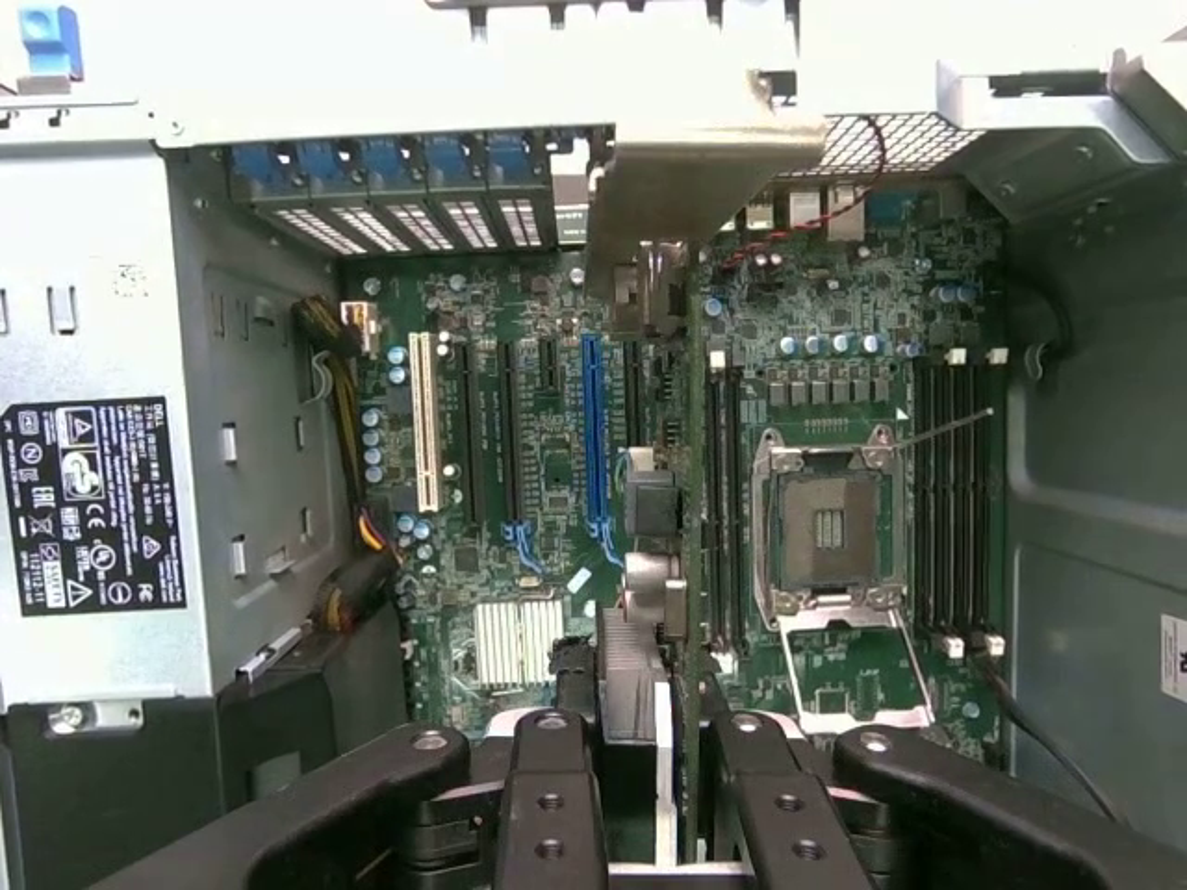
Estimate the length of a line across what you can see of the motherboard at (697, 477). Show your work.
Actual size ≈ 31.8 cm
Endpoints: (368, 481), (1000, 474)
Size in pixels = √((1000 − 368)² + (481 − 474)²) = 632 px
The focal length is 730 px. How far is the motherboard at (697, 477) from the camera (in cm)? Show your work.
Depth = focal length × actual size ÷ size in pixels = 730 × 31.8 ÷ 632 = 36.7 cm
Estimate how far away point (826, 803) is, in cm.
8.4
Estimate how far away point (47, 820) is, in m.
0.224
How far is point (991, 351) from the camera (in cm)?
34.7
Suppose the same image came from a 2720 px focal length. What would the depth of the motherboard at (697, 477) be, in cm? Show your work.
Depth = focal length × actual size ÷ size in pixels = 2720 × 31.8 ÷ 632 = 136.9 cm
